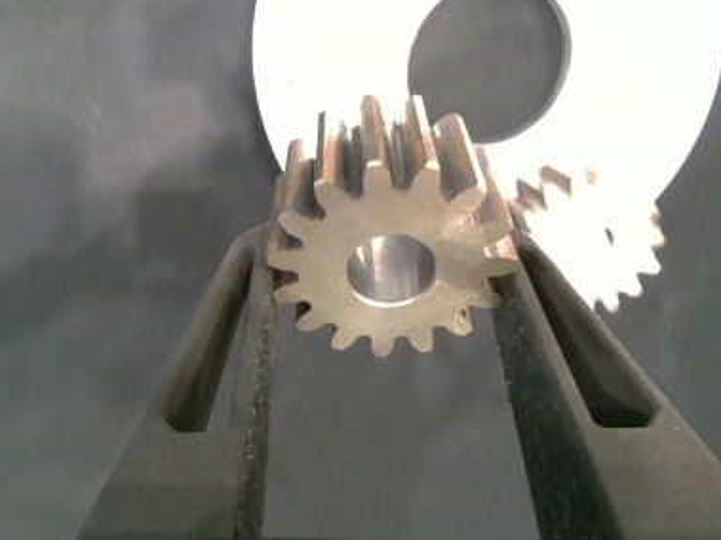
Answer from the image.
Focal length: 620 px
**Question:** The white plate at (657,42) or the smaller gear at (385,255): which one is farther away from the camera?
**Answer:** The white plate.

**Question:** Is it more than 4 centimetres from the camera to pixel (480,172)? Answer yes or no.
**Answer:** Yes.

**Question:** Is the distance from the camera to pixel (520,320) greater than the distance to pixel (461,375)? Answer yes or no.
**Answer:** No.

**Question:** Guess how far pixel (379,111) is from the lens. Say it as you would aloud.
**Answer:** Eleven centimetres.

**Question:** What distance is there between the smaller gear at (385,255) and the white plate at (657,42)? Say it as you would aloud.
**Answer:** Thirteen centimetres.

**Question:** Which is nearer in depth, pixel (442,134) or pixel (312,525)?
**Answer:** Pixel (442,134).

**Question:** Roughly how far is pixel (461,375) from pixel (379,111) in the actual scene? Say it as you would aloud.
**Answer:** Fifteen centimetres.

